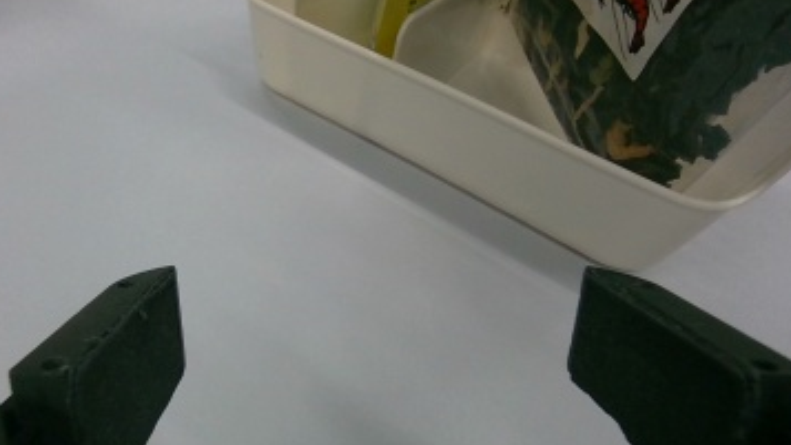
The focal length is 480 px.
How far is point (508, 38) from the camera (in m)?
0.28
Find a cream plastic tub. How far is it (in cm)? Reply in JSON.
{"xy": [411, 107], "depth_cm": 20.0}
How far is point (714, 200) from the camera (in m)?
0.17
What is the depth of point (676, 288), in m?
0.20
